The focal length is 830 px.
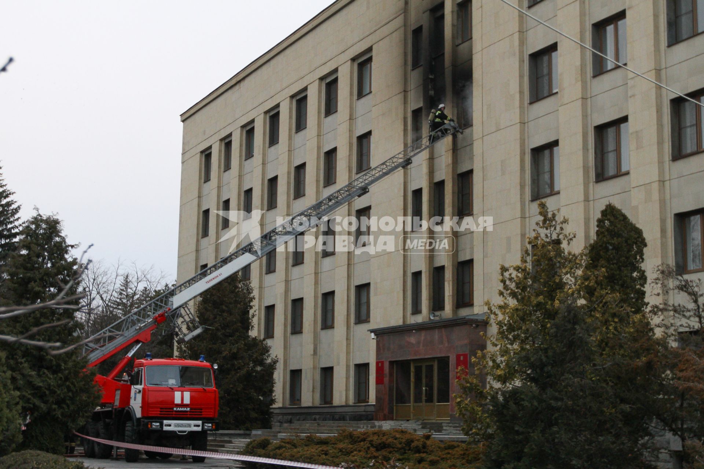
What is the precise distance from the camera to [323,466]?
17516mm

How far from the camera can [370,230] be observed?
35.2 m

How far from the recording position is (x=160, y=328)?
29.5 metres

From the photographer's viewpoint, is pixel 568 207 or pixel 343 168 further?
pixel 343 168

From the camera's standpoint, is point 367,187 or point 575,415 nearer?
point 575,415

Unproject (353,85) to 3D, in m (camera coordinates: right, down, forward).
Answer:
(0.07, -6.75, 37.75)

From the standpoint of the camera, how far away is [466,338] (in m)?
27.6

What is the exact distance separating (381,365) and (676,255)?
12366mm

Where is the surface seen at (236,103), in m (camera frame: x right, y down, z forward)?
(-6.57, -7.48, 47.44)

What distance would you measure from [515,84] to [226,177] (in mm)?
23266

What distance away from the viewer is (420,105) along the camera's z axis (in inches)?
1296

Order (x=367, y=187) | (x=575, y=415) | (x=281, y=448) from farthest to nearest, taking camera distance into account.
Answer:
(x=367, y=187) > (x=281, y=448) > (x=575, y=415)

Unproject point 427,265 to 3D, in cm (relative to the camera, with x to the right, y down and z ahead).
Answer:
(287, 119, 3172)

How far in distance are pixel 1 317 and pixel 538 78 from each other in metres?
25.2

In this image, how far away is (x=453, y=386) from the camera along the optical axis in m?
27.6

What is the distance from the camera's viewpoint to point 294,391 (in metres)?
39.9

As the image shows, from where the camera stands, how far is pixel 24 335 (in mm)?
5617

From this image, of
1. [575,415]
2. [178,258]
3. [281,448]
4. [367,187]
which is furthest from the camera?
[178,258]

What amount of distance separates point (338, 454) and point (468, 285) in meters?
13.0

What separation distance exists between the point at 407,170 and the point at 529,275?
56.7ft

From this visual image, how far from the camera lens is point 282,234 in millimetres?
30281

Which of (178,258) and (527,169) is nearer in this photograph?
(527,169)

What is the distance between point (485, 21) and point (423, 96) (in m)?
3.93
